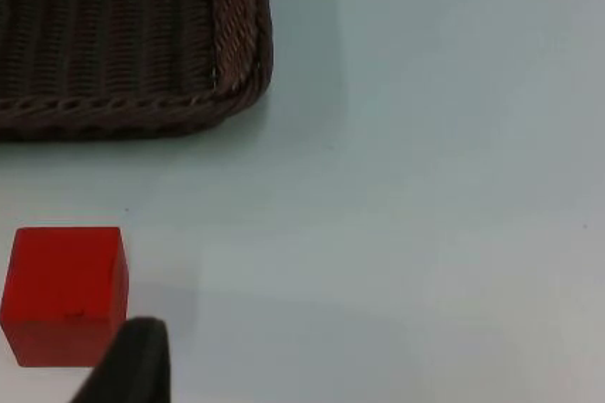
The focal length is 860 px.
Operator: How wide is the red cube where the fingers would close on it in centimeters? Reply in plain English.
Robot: The red cube has a width of 5.8 cm.
